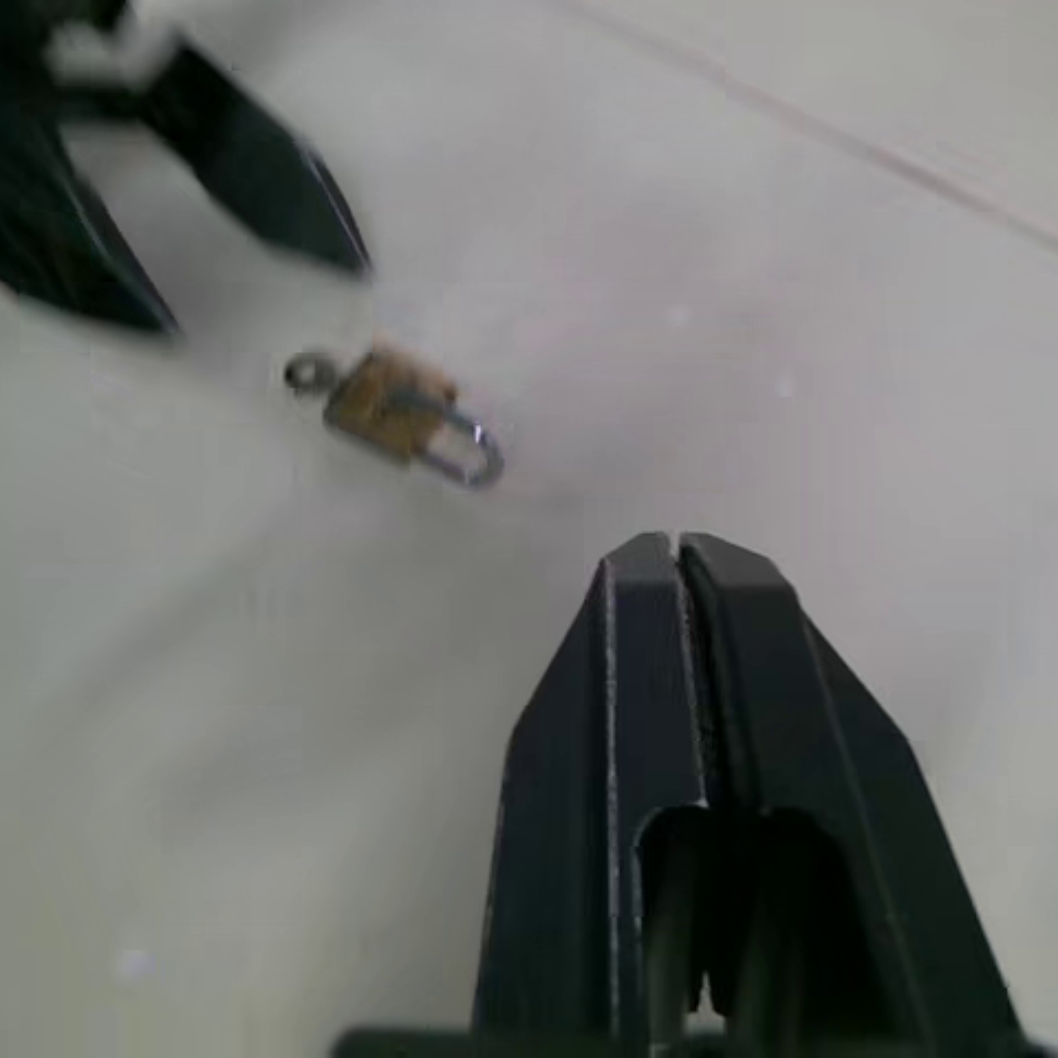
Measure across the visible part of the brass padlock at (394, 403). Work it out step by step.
True size ≈ 5.6 cm
Endpoints: (298, 357), (498, 454)
Size in the image = sqrt((498 - 298)^2 + (454 - 357)^2) = 222 px
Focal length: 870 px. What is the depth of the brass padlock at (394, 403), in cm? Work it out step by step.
Distance from the camera = focal length * true size / size in the image = 870 * 5.6 / 222 = 21.9 cm
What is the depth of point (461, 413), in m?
0.213
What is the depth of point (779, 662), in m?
0.069
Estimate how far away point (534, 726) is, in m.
0.068
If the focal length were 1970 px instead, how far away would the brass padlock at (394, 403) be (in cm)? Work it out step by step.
Distance from the camera = focal length * true size / size in the image = 1970 * 5.6 / 222 = 49.7 cm
